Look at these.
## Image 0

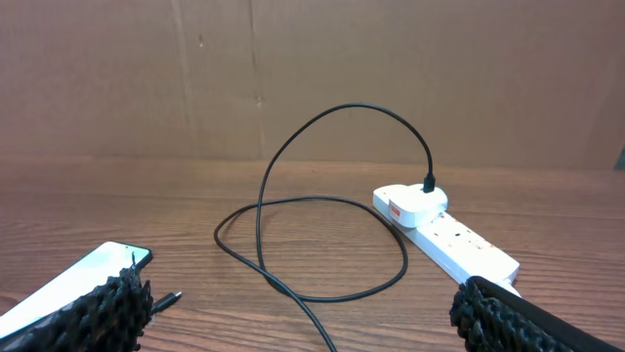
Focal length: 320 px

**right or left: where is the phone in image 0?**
left

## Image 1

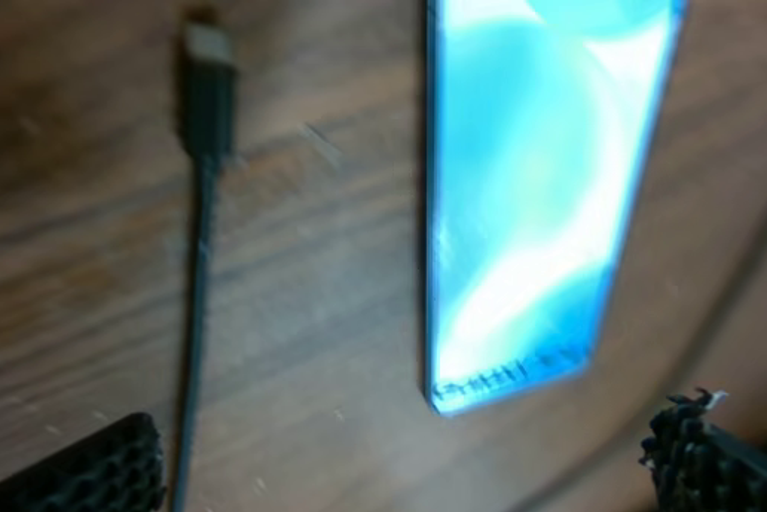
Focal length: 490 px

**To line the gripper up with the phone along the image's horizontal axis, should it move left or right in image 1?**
right

